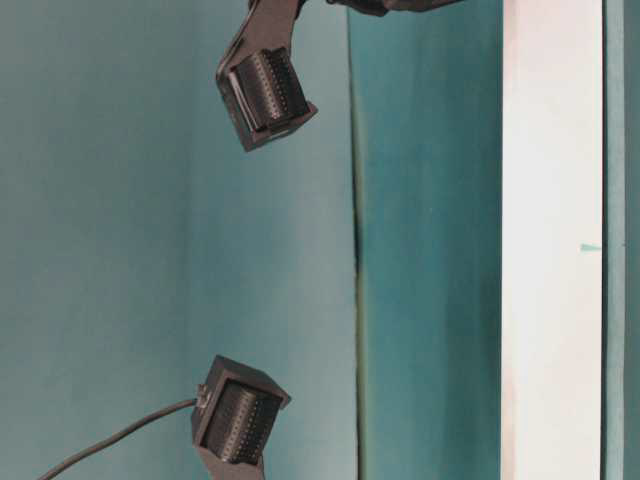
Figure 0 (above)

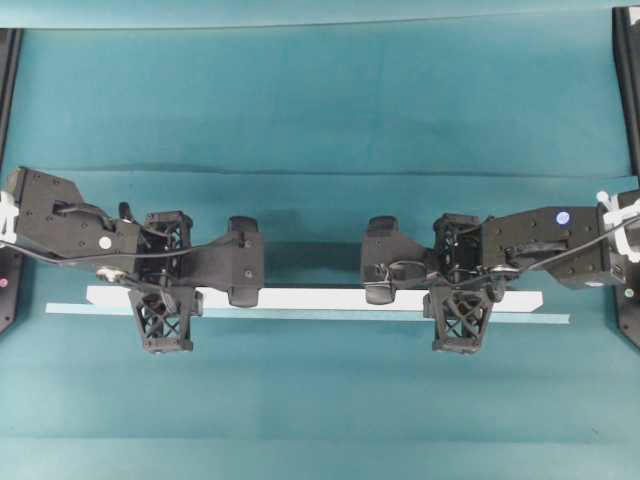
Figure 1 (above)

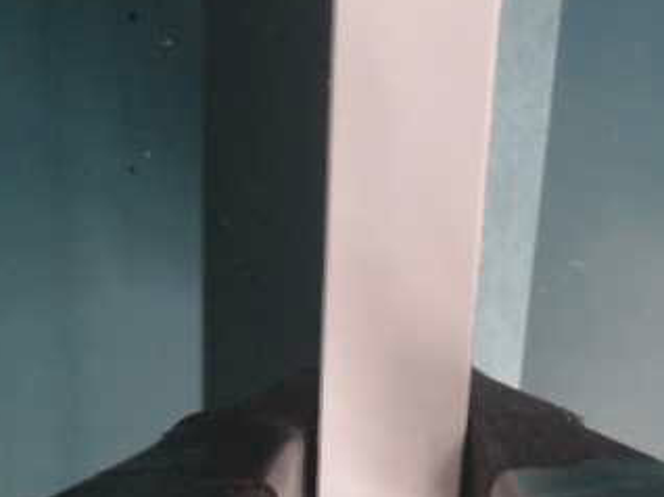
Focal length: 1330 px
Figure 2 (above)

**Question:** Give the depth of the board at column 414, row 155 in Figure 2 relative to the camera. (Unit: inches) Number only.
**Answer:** 5.0

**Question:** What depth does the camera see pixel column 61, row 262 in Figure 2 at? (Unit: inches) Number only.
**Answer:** 7.0

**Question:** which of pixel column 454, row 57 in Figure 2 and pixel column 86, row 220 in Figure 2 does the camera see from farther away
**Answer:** pixel column 86, row 220 in Figure 2

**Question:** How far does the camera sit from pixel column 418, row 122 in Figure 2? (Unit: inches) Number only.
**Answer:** 4.9

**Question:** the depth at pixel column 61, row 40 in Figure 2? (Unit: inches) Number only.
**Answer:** 6.6

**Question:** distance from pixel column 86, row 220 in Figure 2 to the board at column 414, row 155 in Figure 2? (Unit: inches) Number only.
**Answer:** 2.5

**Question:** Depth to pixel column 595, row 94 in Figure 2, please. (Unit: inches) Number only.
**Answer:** 6.6

